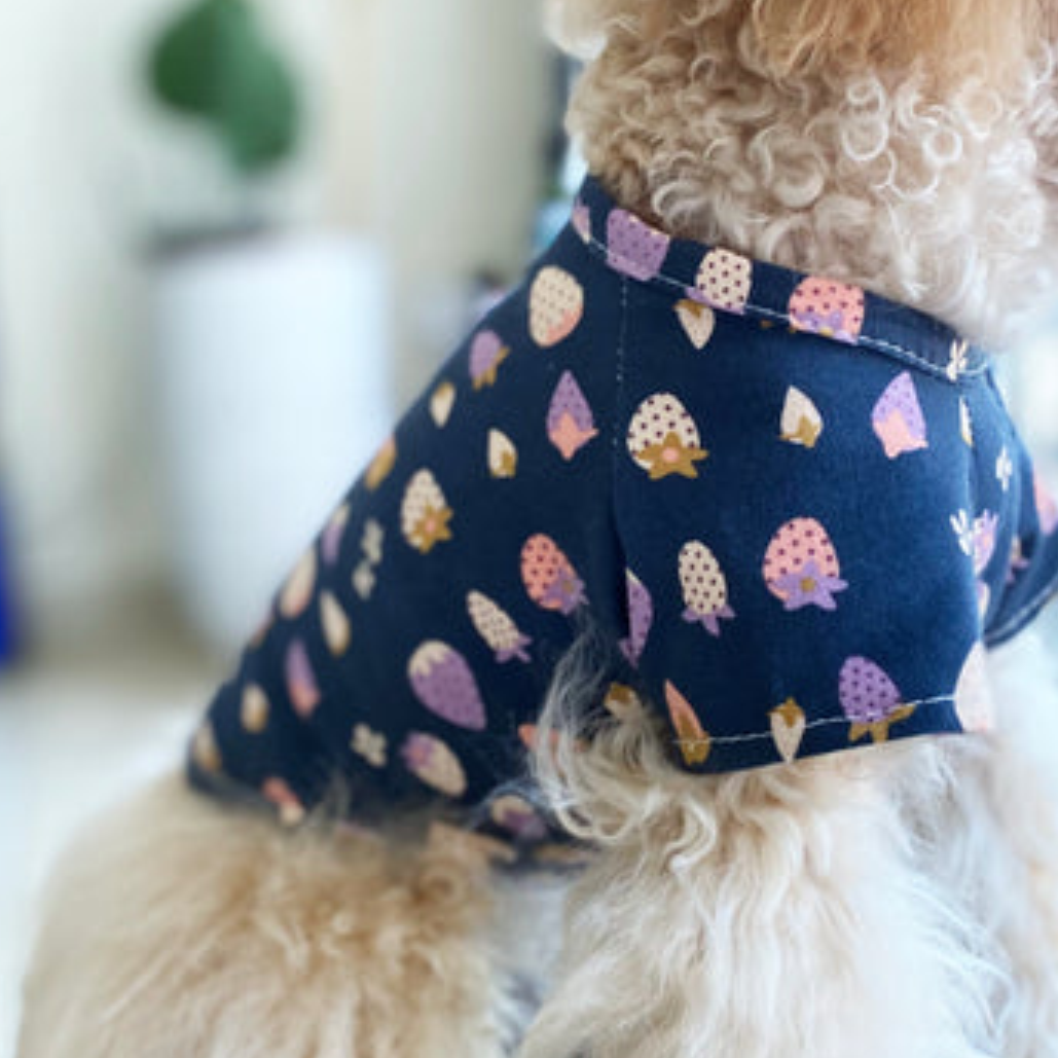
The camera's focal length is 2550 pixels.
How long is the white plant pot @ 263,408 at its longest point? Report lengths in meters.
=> approx. 0.5 m
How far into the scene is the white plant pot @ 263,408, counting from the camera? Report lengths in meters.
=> approx. 2.8 m
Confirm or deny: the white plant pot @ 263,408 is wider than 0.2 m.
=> yes
